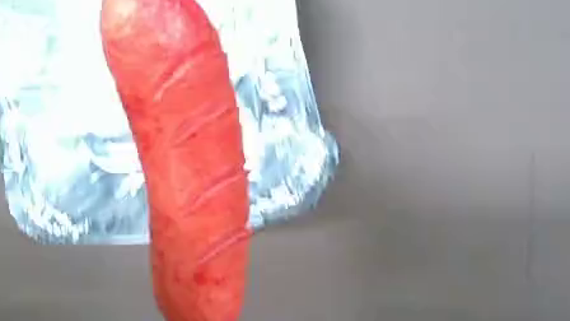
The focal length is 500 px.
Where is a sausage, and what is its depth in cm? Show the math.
Position in the image: (185, 152)
Opposite edges: (141, 162), (241, 141)
Apparent size = √((241 - 141)² + (162 - 141)²) = 102 px
True size ≈ 2.4 cm
Distance = focal length × true size / apparent size = 500 × 2.4 / 102 = 11.8 cm
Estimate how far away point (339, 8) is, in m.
0.24
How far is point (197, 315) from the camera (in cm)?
12.6
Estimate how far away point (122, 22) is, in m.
0.10
